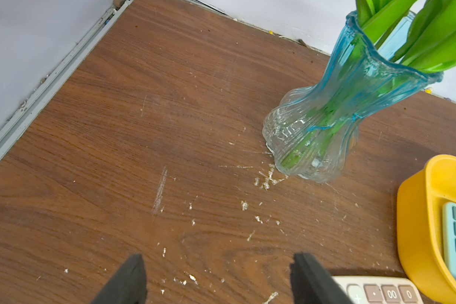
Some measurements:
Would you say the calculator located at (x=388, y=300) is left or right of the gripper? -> right
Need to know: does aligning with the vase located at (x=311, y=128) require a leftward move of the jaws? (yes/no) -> no
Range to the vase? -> around 0.278 m
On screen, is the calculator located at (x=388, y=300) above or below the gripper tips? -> below
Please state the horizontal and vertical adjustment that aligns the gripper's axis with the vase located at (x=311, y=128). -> 0.107 m right, 0.041 m down
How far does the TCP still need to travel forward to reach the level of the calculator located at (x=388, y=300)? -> around 0.096 m
